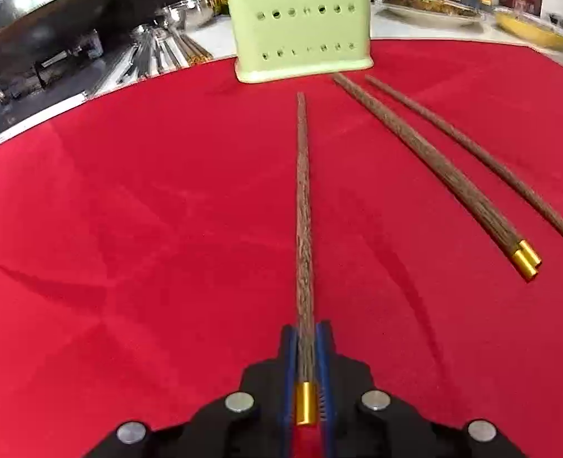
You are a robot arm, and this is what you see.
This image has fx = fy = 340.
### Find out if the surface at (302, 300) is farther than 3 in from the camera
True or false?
True.

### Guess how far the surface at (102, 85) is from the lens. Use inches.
16.6 in.

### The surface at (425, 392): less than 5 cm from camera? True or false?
False.

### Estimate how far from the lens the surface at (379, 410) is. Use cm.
7.0 cm.

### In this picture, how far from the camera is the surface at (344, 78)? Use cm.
29.4 cm.

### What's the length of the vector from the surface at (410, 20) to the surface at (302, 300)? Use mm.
581 mm.

